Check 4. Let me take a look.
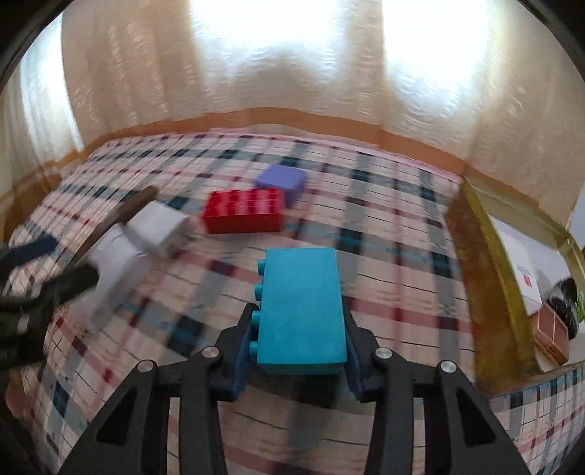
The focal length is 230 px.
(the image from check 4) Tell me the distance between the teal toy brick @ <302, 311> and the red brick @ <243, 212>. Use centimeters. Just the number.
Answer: 9.7
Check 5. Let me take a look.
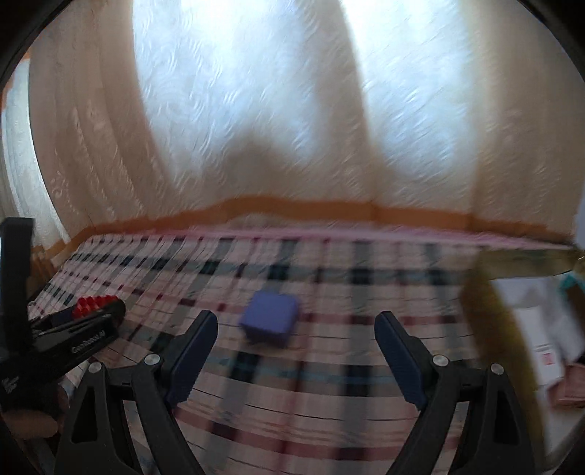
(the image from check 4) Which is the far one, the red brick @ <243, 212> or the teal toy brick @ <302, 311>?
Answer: red brick
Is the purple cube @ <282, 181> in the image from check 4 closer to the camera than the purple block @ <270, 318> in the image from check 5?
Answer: nope
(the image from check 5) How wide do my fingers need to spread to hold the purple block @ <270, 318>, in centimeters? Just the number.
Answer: 4.2
